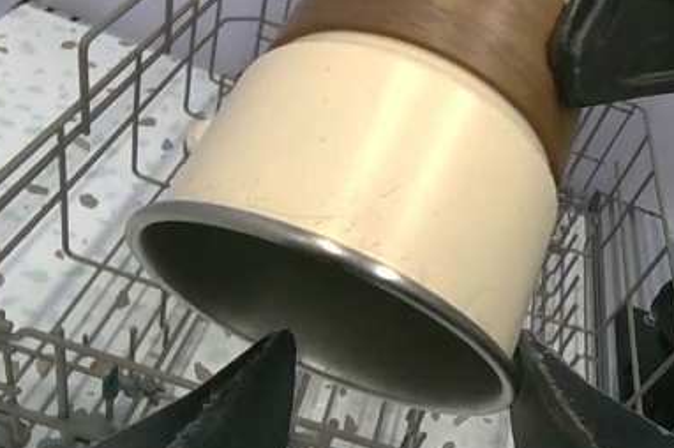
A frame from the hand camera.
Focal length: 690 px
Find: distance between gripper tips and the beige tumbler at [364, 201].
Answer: The beige tumbler at [364, 201] is 5 cm away.
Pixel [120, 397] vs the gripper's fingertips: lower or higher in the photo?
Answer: Pixel [120, 397] is lower in the photo.
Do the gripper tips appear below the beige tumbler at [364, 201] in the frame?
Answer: Yes.
